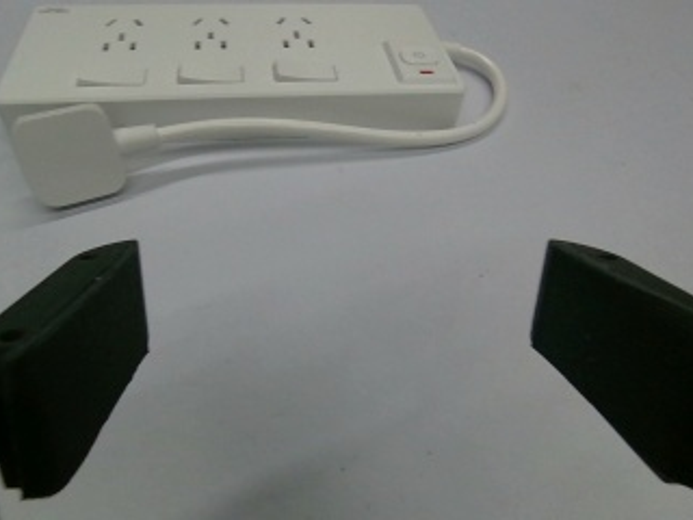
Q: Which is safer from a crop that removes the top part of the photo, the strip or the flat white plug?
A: The flat white plug.
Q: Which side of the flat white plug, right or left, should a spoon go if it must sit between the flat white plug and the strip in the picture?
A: Right.
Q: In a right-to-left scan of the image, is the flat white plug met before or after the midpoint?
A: After.
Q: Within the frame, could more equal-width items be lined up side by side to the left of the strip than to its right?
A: No.
